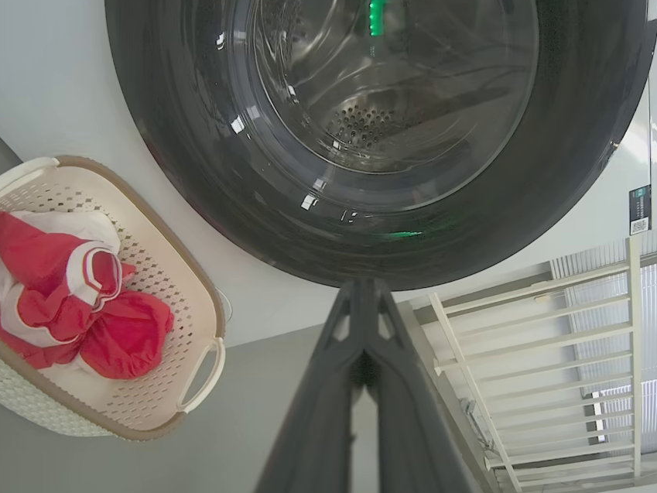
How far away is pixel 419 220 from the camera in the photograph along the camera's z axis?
421 mm

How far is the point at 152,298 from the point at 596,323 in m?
1.643

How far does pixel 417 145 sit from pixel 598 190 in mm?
214

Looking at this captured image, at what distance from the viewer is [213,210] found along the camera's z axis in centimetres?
43.8

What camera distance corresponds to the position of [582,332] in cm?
147.7

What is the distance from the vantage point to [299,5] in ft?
1.232

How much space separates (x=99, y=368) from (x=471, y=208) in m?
0.467

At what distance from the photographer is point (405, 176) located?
441 millimetres

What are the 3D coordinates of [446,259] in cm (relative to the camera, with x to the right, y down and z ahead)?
(13.7, 1.6, 42.7)

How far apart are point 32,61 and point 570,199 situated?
586 millimetres

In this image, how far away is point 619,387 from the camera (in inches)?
60.13

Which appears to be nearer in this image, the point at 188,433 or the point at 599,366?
the point at 188,433

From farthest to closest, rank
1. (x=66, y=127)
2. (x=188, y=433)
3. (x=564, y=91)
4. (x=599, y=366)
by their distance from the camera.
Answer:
(x=599, y=366) > (x=188, y=433) > (x=66, y=127) > (x=564, y=91)

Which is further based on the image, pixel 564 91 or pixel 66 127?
pixel 66 127

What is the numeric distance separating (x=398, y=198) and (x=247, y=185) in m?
0.174

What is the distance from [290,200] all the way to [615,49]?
34.6 cm

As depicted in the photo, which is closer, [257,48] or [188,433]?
[257,48]

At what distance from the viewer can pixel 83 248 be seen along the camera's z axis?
358mm

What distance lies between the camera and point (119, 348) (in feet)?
1.556

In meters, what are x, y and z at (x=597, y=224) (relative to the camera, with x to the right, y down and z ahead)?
(0.325, -0.026, 0.422)

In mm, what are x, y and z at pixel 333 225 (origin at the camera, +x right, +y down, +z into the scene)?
(6, -25, 445)

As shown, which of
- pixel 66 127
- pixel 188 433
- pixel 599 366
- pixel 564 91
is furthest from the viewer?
pixel 599 366

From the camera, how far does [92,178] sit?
446mm
